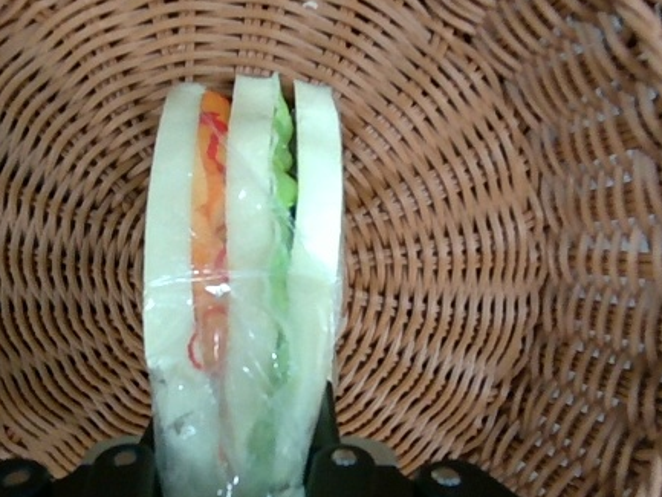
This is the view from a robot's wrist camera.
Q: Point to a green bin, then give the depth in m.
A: Can't see any green bin
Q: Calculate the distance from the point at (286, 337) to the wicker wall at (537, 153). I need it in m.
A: 0.11
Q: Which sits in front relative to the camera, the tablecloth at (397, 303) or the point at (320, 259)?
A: Can't see any tablecloth
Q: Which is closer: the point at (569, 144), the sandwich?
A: sandwich
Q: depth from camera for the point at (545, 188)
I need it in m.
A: 0.20
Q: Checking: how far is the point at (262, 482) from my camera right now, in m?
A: 0.12
